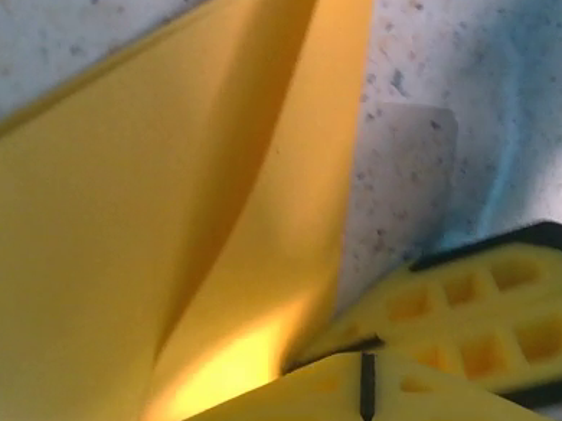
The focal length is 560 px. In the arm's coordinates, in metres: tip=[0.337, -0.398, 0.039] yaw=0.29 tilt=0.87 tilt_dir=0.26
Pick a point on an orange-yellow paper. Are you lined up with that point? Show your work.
Orange-yellow paper: pixel (118, 260)
Going straight down, the gripper lands at: (284, 326)
Offset right in the image ≈ -0.025 m
Offset up in the image ≈ 0.028 m
Image right, in the arm's axes = (cos(yaw), sin(yaw)) = (cos(0.29), sin(0.29)) = (0.958, 0.286)
Image up, in the arm's axes = (-sin(yaw), cos(yaw)) = (-0.286, 0.958)
Move = offset right · image right + offset up · image up = -0.025 · (0.958, 0.286) + 0.028 · (-0.286, 0.958) = (-0.032, 0.020) m
New position = tip + move = (0.337, -0.398) + (-0.032, 0.020) = (0.305, -0.378) m
Length of the move = √((-0.032)² + 0.020²) = 0.038 m
Lined up (within 0.02 m)? 0.038 ≥ 0.02, so no
